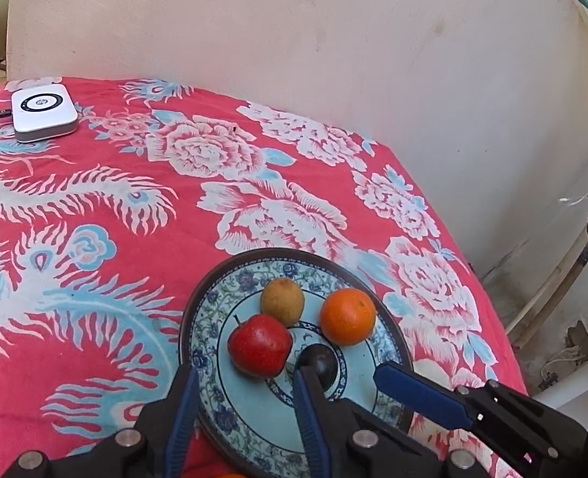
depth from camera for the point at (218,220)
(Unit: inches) Roughly 9.2 inches from the viewpoint.
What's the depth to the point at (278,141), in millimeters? Approximately 360 millimeters.
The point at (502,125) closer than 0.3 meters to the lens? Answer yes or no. No.
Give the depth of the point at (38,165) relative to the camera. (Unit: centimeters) Somewhere near 19.2 centimeters.
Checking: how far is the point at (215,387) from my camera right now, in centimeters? Its depth is about 14.4 centimeters.
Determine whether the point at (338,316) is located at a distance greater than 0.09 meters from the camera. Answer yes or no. Yes.
